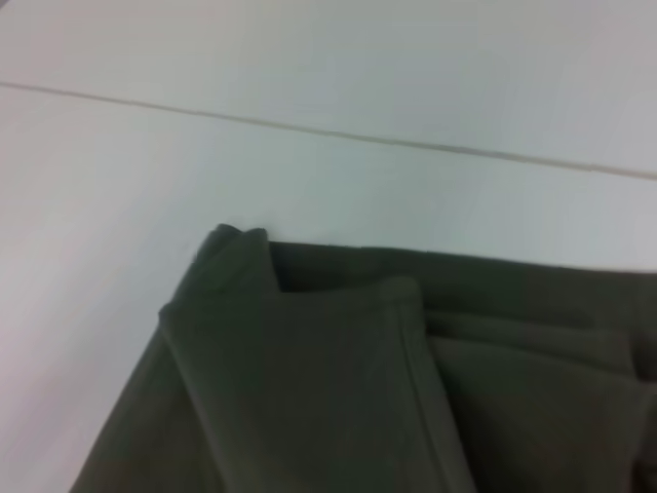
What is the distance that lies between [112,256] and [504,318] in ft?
0.84

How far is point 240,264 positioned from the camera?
354 millimetres

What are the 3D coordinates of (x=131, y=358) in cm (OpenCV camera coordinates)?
(-11.6, 6.3, 35.8)

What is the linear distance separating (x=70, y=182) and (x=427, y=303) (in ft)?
0.98

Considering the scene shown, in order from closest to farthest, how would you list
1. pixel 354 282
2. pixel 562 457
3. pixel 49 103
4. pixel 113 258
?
pixel 562 457 → pixel 354 282 → pixel 113 258 → pixel 49 103

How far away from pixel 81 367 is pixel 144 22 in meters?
0.34

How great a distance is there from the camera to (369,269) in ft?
1.11

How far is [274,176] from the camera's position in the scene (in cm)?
40.5

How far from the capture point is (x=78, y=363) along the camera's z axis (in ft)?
1.21

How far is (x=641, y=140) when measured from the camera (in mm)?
334

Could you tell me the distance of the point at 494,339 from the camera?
0.28 metres

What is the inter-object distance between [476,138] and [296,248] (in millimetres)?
125

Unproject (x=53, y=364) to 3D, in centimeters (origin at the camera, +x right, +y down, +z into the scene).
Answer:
(-16.7, 6.9, 37.4)

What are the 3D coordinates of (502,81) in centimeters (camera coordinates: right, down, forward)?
(10.4, -10.3, 38.9)

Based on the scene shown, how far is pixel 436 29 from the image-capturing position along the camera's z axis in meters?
0.44

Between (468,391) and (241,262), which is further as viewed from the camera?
(241,262)

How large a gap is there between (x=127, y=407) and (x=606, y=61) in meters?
0.33

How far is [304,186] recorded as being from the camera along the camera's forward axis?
0.39 m

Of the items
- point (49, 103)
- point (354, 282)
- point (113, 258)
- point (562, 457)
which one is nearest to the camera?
point (562, 457)

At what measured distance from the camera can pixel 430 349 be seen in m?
0.28

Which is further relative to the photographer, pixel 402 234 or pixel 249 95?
pixel 249 95

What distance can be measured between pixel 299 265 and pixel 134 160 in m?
0.18
